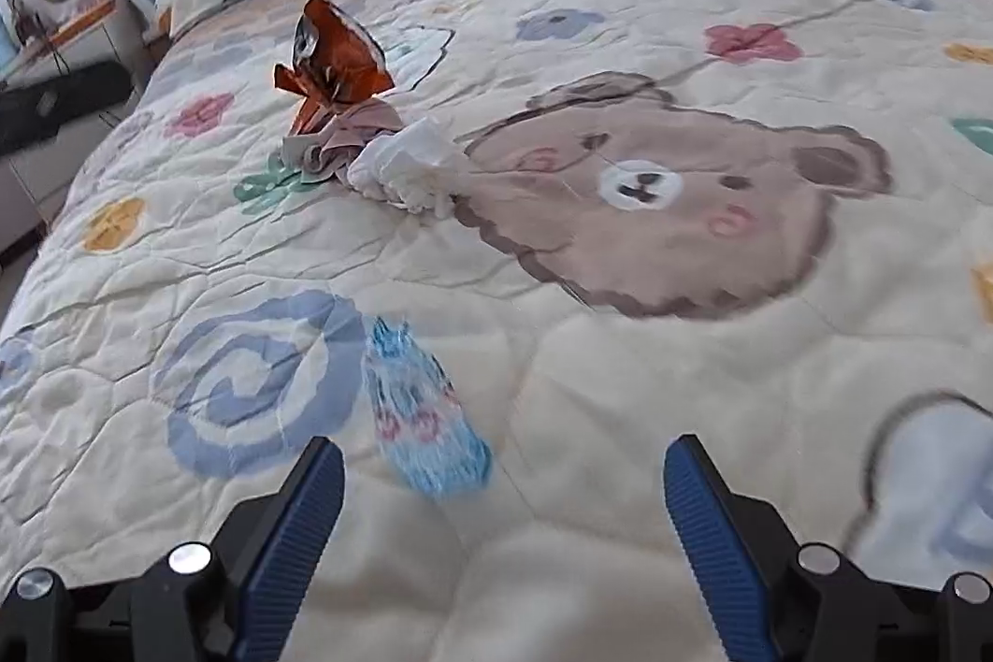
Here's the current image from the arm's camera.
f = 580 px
[INFO] flat blue printed wrapper position in the image: (x=424, y=418)
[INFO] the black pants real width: not in frame
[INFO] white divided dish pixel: not in the image
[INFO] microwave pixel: not in view
[INFO] the bed seen at (x=971, y=210) depth from viewpoint: 21 cm
